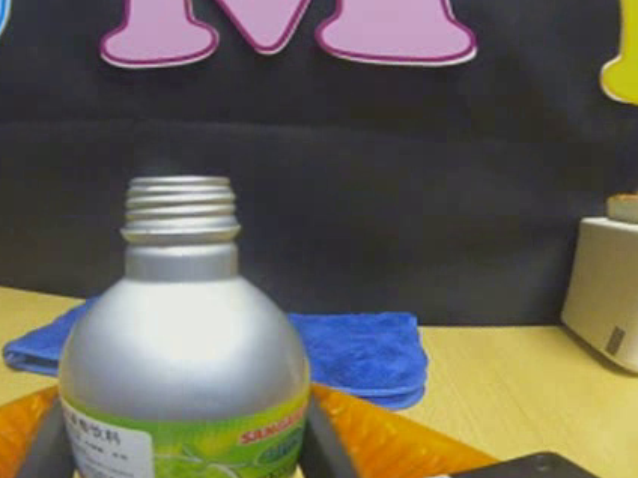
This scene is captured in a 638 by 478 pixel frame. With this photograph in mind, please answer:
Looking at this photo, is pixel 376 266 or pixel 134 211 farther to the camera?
pixel 376 266

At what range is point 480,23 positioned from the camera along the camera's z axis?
412 mm

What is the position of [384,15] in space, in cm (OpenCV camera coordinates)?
(7.6, -23.7, 41.3)

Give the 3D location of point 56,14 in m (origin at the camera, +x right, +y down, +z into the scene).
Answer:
(-0.267, -0.279, 0.404)

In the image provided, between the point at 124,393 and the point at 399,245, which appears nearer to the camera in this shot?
the point at 124,393

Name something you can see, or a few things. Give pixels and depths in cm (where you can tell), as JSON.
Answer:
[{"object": "folded blue towel", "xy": [369, 350], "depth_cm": 40.6}, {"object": "silver water bottle", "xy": [182, 338]}]

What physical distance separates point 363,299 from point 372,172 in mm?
157

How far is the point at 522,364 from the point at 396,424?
14.11 inches

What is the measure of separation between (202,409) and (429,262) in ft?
1.410

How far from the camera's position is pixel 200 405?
96mm

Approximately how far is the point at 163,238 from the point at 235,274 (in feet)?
0.073

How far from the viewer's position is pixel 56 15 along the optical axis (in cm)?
40.5

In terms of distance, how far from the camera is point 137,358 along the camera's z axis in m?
0.096

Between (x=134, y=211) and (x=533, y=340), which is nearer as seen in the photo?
(x=134, y=211)

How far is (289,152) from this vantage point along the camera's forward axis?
0.462 m

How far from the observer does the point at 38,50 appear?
41.6 cm

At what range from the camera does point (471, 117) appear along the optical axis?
446 mm

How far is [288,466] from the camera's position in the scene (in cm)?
11.8
